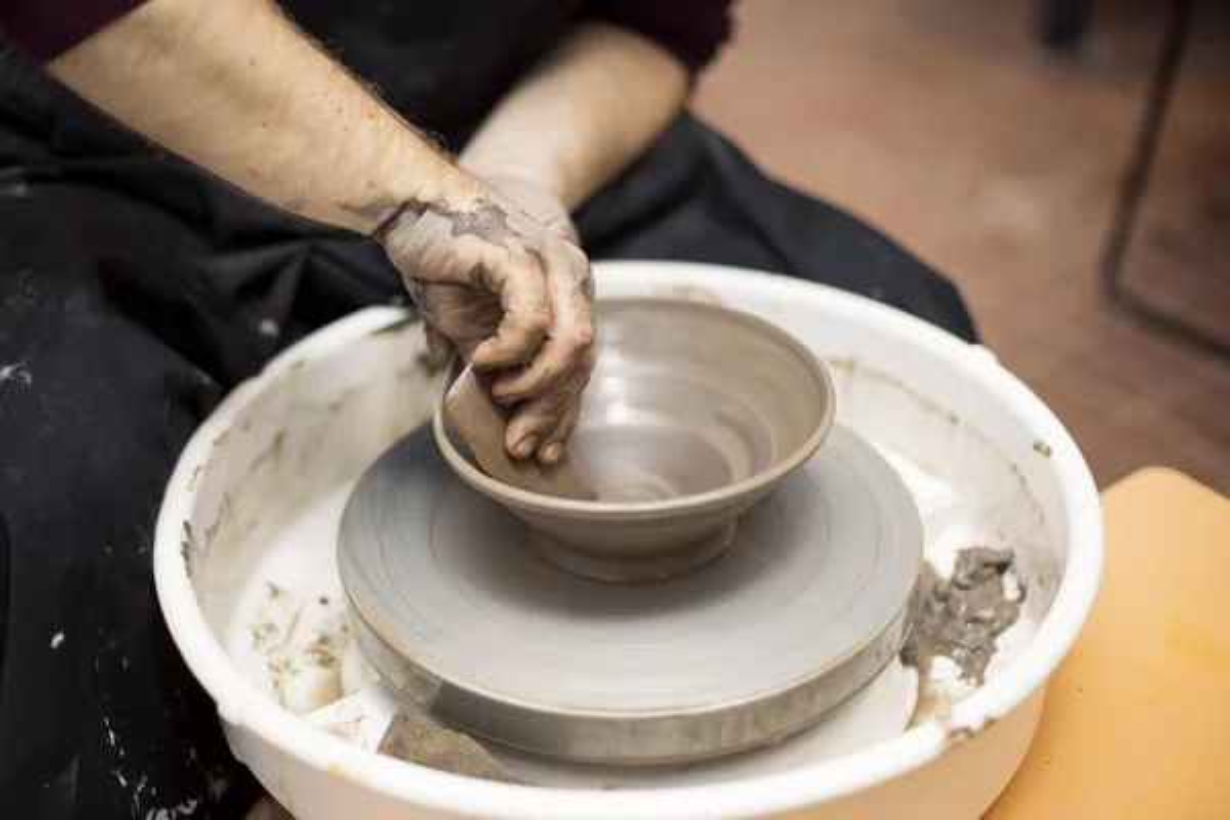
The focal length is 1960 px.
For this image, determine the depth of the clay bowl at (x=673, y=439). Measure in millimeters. 1112 mm
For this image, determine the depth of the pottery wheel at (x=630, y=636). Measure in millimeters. 973 mm
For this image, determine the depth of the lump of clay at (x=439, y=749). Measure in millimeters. 918 mm
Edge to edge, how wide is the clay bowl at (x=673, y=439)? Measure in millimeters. 185 mm
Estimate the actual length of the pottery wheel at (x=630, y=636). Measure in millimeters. 277 mm
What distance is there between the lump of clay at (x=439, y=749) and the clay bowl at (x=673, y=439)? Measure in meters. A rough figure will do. 0.27 m
